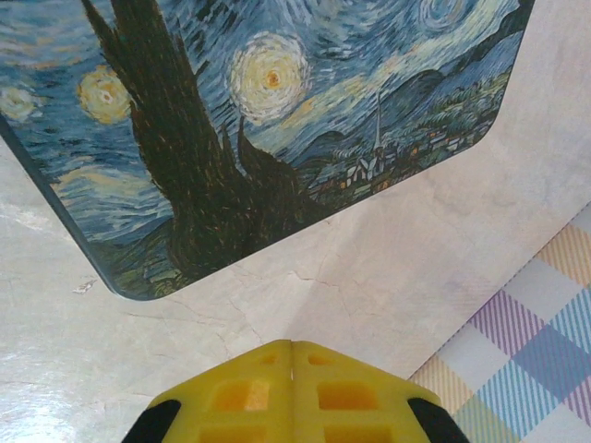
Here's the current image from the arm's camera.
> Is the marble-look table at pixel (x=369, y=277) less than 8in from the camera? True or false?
false
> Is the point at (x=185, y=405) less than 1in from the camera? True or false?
false
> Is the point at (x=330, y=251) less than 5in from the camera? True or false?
false
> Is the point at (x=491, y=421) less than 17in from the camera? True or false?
false
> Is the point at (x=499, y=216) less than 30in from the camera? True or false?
true
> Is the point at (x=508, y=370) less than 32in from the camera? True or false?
true
